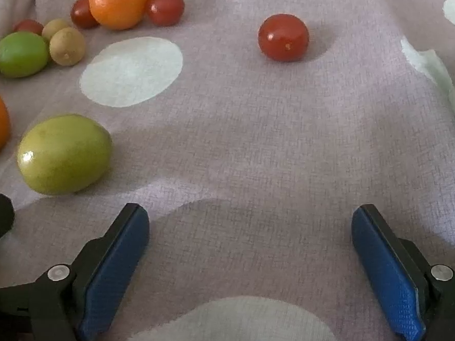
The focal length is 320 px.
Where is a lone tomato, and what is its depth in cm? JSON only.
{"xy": [283, 37], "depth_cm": 17.5}
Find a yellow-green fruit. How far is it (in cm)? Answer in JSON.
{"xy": [65, 154], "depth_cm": 10.6}
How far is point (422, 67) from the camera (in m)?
0.133
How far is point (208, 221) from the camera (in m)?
0.115
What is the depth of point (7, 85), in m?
0.172
